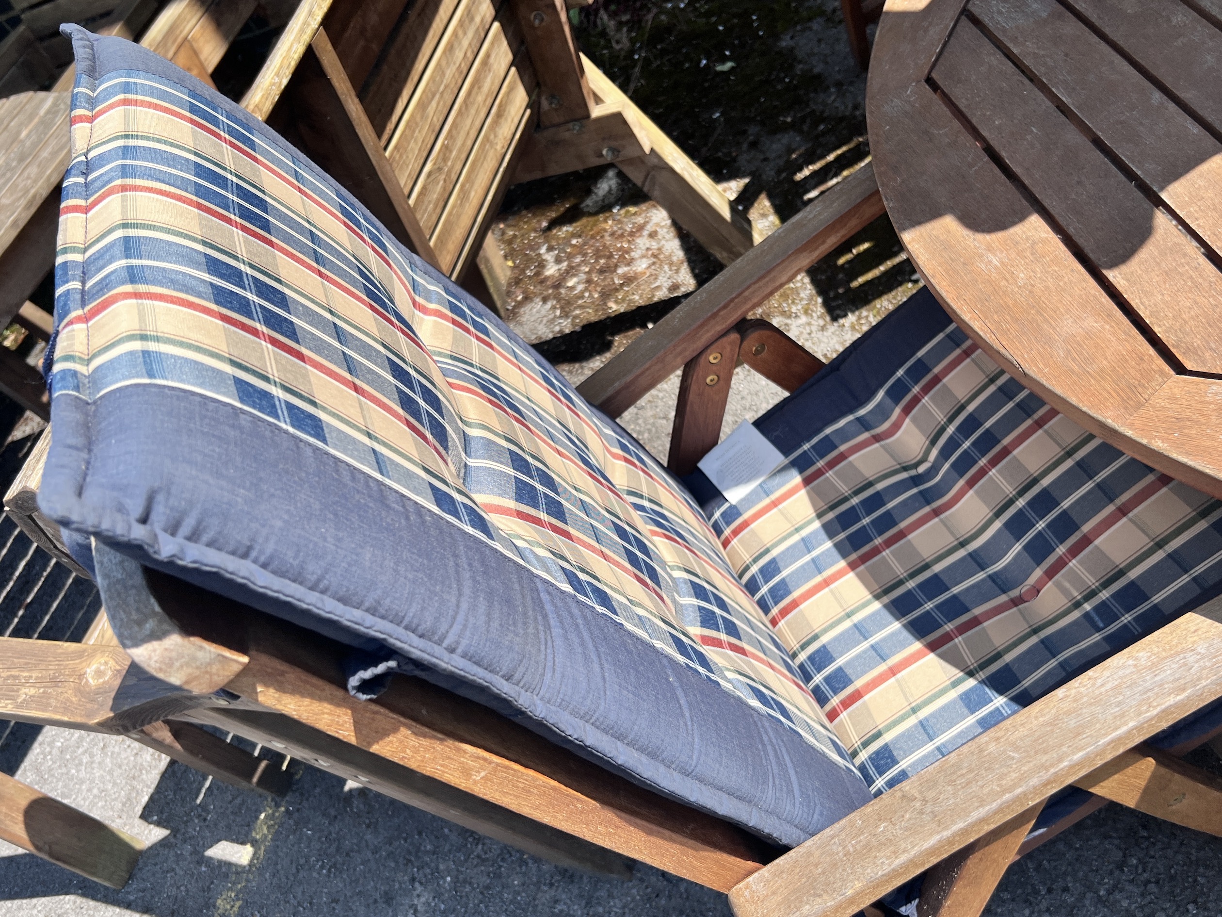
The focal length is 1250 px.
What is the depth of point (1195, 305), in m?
0.774
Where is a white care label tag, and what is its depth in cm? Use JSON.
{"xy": [741, 461], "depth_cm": 108.2}
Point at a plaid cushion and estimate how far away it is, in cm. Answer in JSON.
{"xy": [367, 390], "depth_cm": 68.5}
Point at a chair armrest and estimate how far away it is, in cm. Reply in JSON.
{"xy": [736, 292], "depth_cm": 97.4}
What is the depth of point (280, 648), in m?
0.605
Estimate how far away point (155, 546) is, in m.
0.523
